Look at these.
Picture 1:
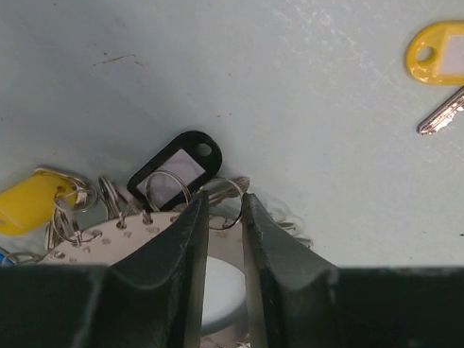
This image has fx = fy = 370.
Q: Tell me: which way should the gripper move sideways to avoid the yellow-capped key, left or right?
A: left
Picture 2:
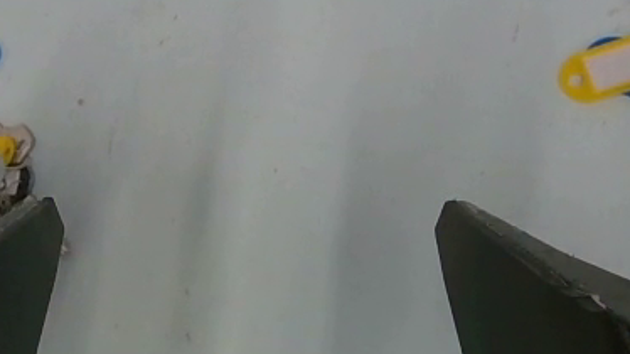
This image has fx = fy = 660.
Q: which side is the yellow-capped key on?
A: right
